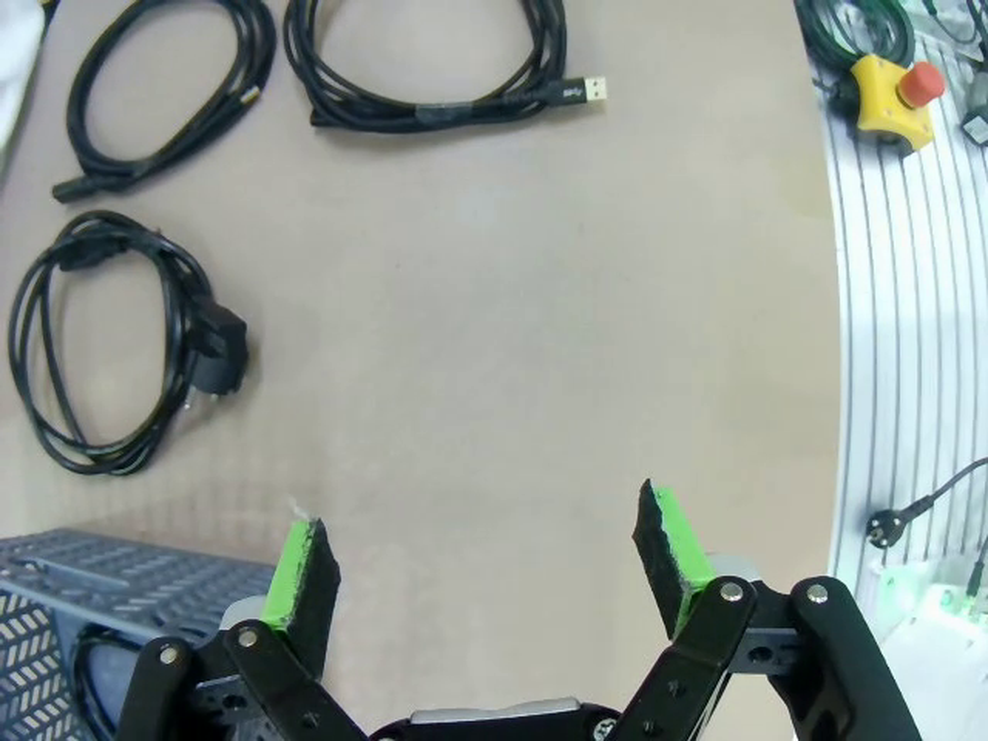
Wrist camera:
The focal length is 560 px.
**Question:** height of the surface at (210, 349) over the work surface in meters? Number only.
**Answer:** 0.033

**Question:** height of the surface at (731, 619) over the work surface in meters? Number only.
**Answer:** 0.200

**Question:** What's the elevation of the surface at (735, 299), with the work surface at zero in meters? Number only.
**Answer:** 0.000

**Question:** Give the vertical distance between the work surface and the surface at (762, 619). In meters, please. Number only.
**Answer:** 0.196

